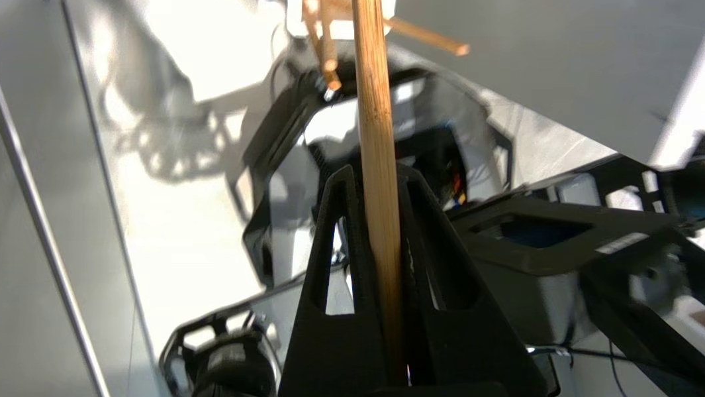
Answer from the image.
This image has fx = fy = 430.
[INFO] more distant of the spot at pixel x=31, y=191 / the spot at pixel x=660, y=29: spot at pixel x=31, y=191
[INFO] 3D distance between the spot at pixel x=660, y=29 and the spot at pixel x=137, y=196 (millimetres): 942
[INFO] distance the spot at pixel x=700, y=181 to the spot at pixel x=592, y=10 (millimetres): 476
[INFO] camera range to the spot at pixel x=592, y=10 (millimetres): 208
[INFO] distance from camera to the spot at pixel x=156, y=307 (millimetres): 1064
